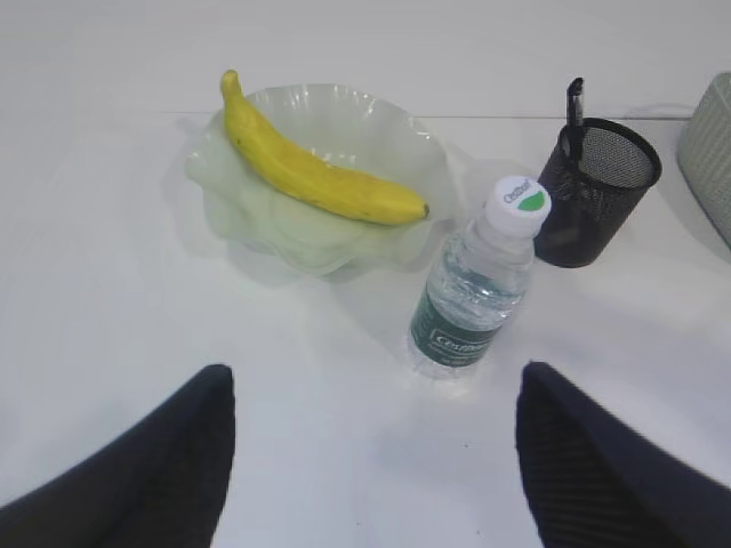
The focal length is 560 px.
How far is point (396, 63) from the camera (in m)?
0.67
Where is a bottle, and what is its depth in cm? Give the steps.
Location: (478, 279)
Endpoints: (441, 254), (520, 297)
Size in pixels = sqrt((520 - 441)^2 + (297 - 254)^2) = 90 px
Real size: about 5.4 cm
Distance from the camera = focal length * real size / size in pixels = 560 * 5.4 / 90 = 33.6 cm
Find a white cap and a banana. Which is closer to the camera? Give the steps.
White cap: at (519, 204), depth: about 29.2 cm
Banana: at (348, 193), depth: about 47.9 cm
Compare the depths: 29.2 < 47.9
Closer: white cap
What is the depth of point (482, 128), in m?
0.61
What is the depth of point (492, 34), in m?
0.73
